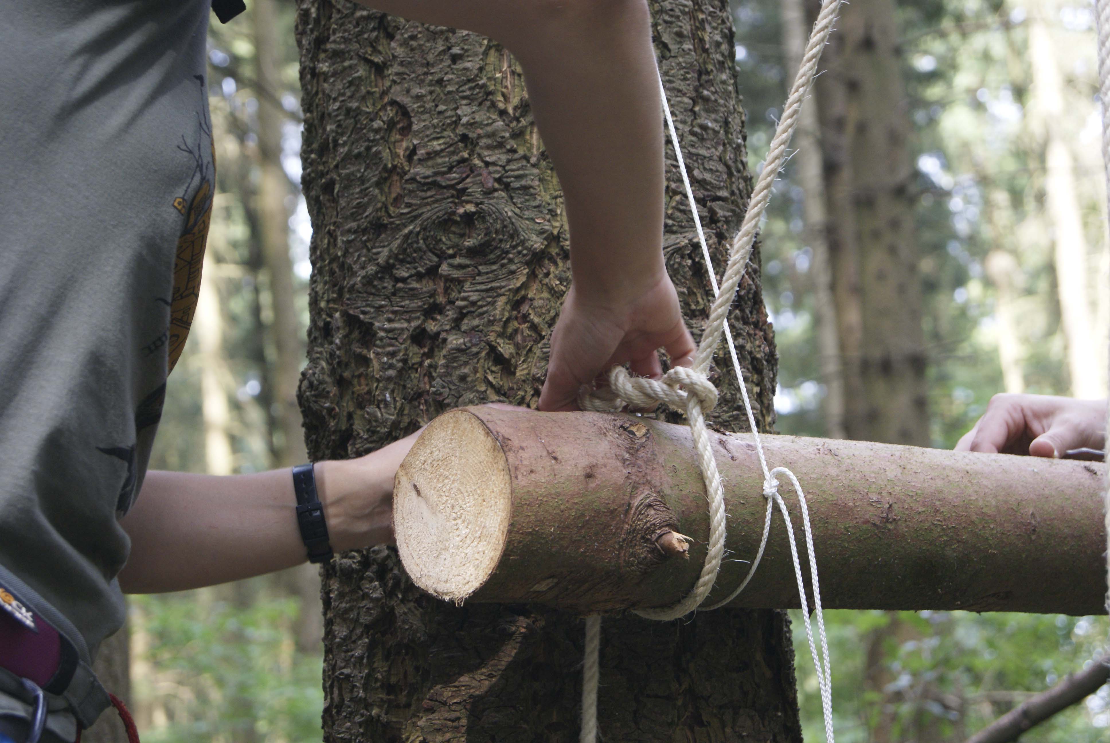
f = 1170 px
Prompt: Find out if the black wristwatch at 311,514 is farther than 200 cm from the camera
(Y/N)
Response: N

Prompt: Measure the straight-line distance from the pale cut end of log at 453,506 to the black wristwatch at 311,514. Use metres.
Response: Roughly 0.162 m.

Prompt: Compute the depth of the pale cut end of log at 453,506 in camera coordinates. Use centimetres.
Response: Around 73.4 cm.

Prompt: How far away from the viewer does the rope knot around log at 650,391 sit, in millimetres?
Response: The depth is 773 mm.

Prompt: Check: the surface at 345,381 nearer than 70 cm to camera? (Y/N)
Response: N

